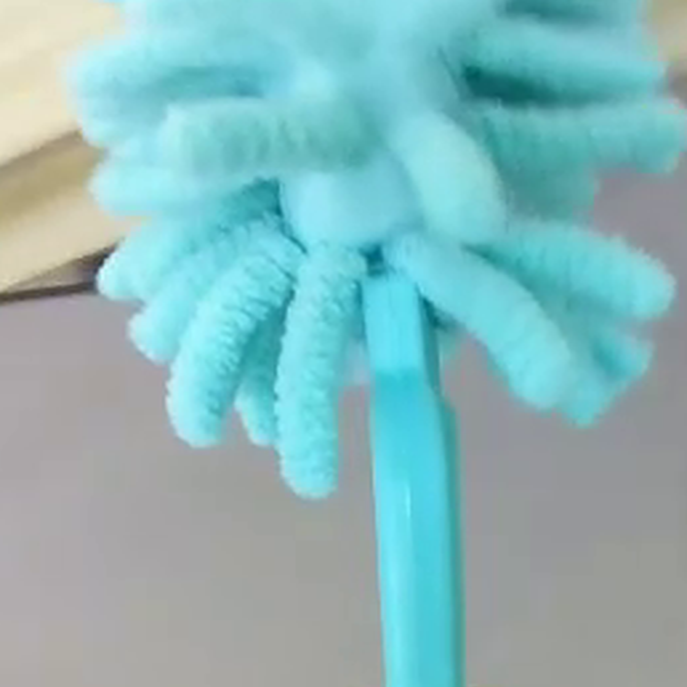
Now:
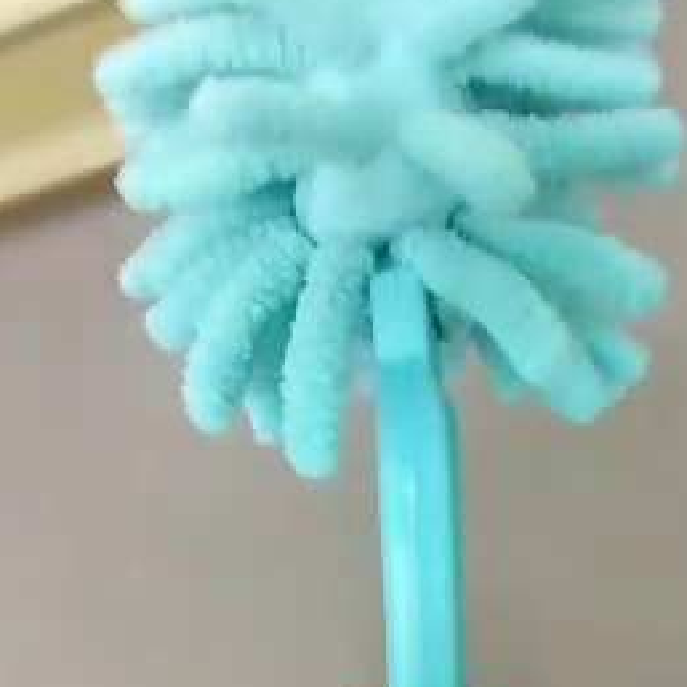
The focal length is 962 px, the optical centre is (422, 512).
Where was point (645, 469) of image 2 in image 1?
out of view
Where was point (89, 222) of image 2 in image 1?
hidden
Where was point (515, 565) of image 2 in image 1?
out of view
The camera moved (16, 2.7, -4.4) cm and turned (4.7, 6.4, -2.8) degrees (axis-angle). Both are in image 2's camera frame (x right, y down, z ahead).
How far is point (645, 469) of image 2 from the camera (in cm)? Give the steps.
Match in image 1: out of view, so can't triangulate
Depth ≈ 58.9 cm
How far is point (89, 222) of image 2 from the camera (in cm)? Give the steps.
Match in image 1: hidden, so can't triangulate
Depth ≈ 56.4 cm
